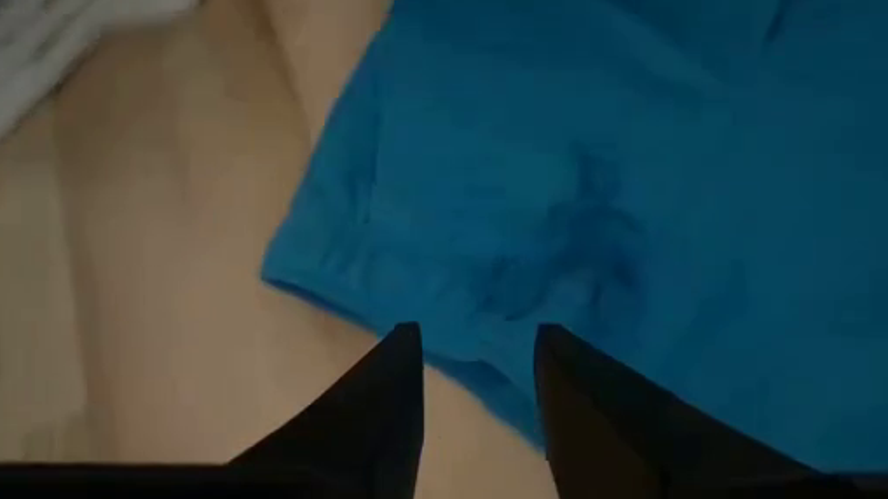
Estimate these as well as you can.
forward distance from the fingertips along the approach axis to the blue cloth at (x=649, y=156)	0.13 metres
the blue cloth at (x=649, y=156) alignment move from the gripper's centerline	Right by 0.08 metres and up by 0.01 metres
